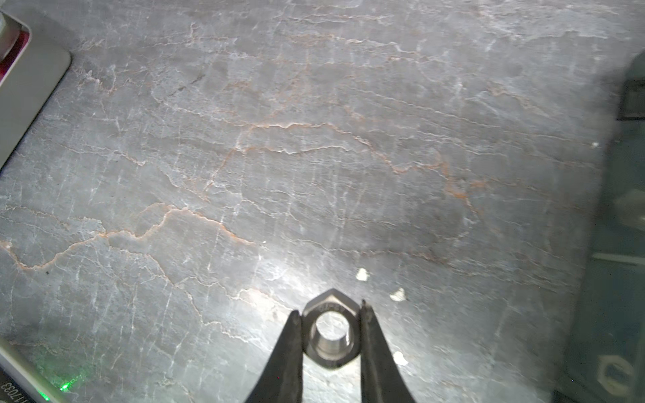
[request] What's nearer the camera in this picture, the spot at x=174, y=379 or the spot at x=290, y=366?
A) the spot at x=174, y=379
B) the spot at x=290, y=366
[reply] B)
[request] Please give distance of the spot at x=290, y=366 from the spot at x=119, y=141.
A) 0.251 meters
B) 0.458 meters
C) 0.837 meters
D) 1.529 meters
[reply] A)
[request] What is the distance between the camera and the spot at x=177, y=329?
A) 0.183 meters
B) 0.053 meters
C) 0.098 meters
[reply] A)
[request] Can you estimate how far the spot at x=115, y=378 is from the spot at x=177, y=329?
A) 0.008 meters
B) 0.031 meters
C) 0.062 meters
D) 0.016 meters
[reply] C)
[request] I'm wondering how far the spot at x=79, y=101 is from the spot at x=174, y=379.
A) 0.119 meters
B) 0.255 meters
C) 0.547 meters
D) 1.176 meters
[reply] B)
[request] What depth would a depth sensor at the camera report for the spot at x=119, y=141?
A) 0.210 meters
B) 0.303 meters
[reply] A)
